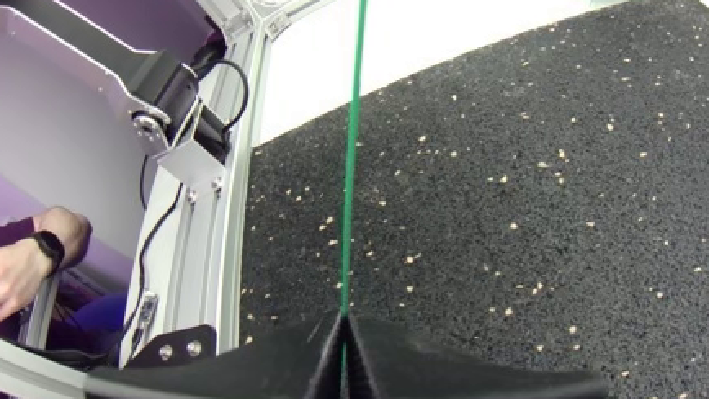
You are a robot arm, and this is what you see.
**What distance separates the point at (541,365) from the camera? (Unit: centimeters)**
18.0 centimetres.

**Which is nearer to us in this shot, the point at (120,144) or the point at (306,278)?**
The point at (306,278).

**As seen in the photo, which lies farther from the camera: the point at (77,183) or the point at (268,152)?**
The point at (77,183).

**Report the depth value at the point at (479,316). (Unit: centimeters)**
21.5 centimetres.

